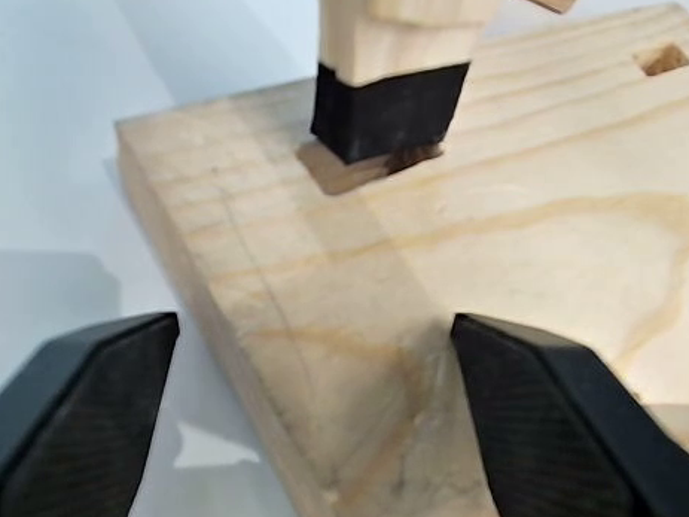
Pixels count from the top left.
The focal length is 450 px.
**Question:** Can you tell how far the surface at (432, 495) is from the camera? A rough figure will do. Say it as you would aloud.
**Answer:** nine centimetres

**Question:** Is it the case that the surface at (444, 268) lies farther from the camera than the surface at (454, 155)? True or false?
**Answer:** false

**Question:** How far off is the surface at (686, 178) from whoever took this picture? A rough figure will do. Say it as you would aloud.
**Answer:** fifteen centimetres

